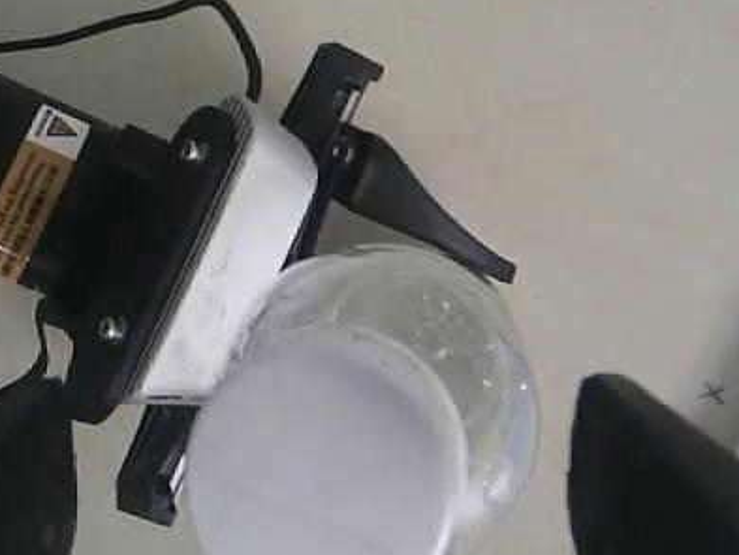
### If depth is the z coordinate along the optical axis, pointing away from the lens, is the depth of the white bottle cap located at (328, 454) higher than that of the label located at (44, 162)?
no

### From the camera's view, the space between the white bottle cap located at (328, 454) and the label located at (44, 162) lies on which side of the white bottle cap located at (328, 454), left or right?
left

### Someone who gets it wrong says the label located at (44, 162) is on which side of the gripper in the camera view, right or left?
right

